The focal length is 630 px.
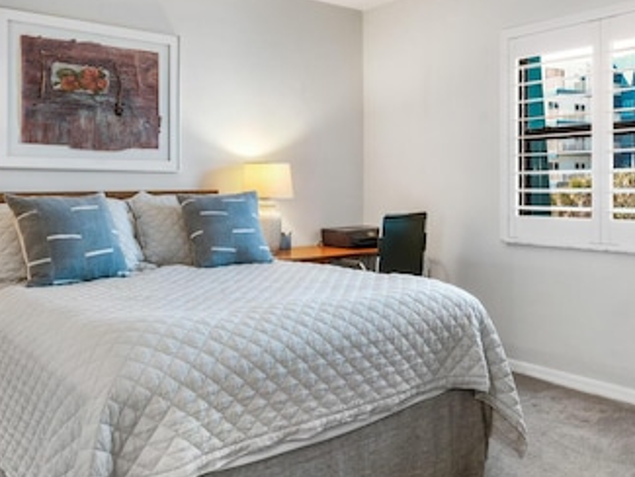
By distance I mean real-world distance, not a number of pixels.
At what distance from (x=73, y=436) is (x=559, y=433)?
97.3 inches

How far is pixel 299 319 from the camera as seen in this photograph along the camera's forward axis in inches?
79.1

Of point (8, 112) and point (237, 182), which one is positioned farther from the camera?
point (237, 182)

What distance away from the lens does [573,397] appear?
376 cm

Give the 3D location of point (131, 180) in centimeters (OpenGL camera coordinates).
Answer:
(-114, 35, -374)

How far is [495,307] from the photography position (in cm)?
435

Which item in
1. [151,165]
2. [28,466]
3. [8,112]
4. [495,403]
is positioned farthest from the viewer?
[151,165]

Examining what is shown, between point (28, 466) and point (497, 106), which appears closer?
point (28, 466)

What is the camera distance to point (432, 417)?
2.36 metres

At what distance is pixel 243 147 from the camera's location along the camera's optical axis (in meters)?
4.34

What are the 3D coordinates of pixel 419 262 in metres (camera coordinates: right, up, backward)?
(0.63, -0.16, -4.16)

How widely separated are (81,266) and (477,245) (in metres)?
2.75

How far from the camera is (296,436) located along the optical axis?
1.88 m

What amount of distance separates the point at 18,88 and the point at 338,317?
2.32 meters

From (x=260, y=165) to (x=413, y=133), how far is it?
1.26m

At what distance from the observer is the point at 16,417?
1815 millimetres

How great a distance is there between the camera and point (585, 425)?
332cm

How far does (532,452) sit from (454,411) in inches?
27.8

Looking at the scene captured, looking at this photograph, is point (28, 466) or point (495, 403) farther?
point (495, 403)

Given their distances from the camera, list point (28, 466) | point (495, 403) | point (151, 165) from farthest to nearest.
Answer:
point (151, 165), point (495, 403), point (28, 466)

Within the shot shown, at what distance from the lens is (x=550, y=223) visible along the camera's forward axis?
403 cm

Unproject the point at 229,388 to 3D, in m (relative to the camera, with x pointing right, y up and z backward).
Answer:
(-0.25, -0.41, -1.72)

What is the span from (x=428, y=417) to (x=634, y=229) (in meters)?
1.97
